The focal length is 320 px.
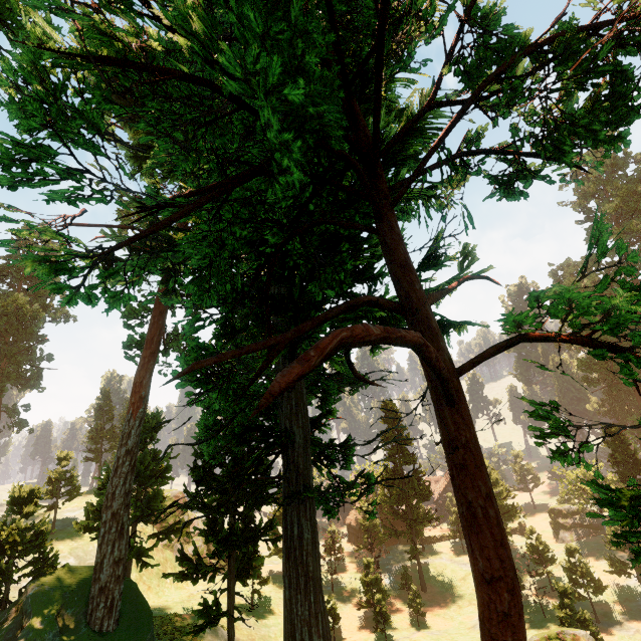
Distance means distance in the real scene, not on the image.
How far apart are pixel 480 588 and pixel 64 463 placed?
162 feet

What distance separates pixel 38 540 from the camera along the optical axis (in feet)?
65.5

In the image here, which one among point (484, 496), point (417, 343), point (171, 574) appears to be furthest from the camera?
point (171, 574)

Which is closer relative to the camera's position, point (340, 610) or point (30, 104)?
point (30, 104)

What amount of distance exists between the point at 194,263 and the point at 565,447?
637 centimetres

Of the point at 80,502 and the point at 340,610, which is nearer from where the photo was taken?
the point at 340,610

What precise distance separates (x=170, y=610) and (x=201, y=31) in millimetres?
42352

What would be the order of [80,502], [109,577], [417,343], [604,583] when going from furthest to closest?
1. [80,502]
2. [604,583]
3. [109,577]
4. [417,343]

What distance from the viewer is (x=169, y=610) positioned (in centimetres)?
3007

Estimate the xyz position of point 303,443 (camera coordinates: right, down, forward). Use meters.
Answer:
(-0.68, 5.10, 13.30)

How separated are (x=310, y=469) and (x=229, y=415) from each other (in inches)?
318

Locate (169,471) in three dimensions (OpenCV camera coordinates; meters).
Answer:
(-13.83, 13.84, 29.42)

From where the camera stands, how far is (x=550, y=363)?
79611 millimetres

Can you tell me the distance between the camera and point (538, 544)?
36.8 meters

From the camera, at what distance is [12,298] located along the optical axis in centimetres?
4213

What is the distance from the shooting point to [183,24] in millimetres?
3145

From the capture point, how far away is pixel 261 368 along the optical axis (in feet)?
12.2

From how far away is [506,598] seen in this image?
3.35m

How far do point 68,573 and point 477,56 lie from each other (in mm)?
30118

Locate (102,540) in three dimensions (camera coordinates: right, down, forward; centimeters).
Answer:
(-1277, 1289, 1887)

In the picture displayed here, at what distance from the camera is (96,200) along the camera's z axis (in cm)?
249

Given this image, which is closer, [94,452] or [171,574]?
[171,574]

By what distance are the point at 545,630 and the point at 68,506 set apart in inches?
2304
